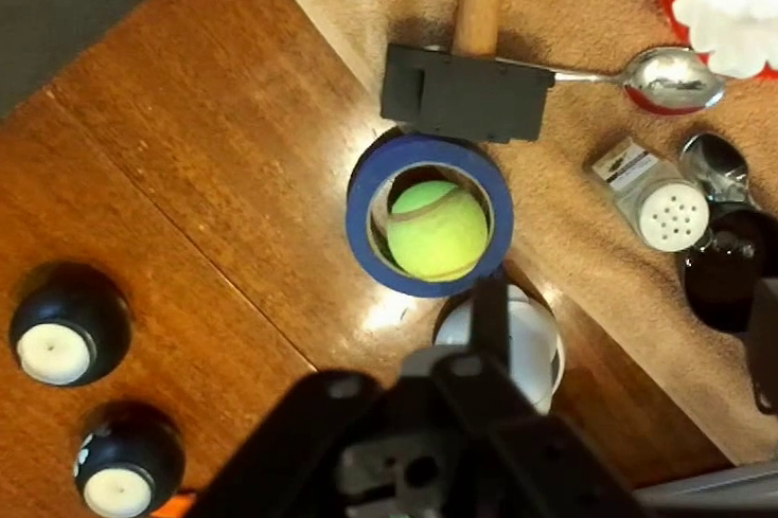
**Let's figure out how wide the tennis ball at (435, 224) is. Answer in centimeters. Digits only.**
6.2

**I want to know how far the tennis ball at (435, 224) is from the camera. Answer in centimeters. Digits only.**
47.0

